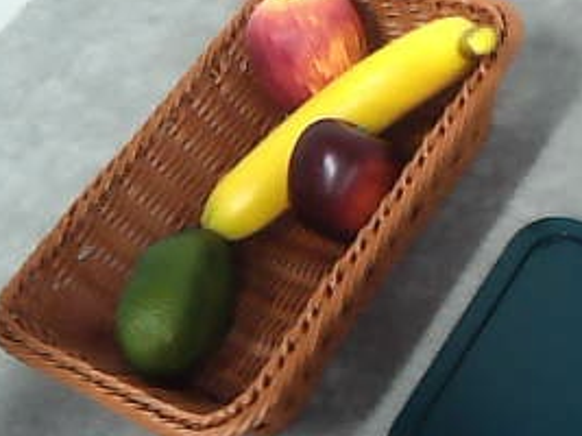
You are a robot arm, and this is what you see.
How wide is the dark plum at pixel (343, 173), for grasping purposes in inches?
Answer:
2.1 inches
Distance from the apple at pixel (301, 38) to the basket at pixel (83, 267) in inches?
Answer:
7.1 inches
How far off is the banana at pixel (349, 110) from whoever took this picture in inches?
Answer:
20.9 inches
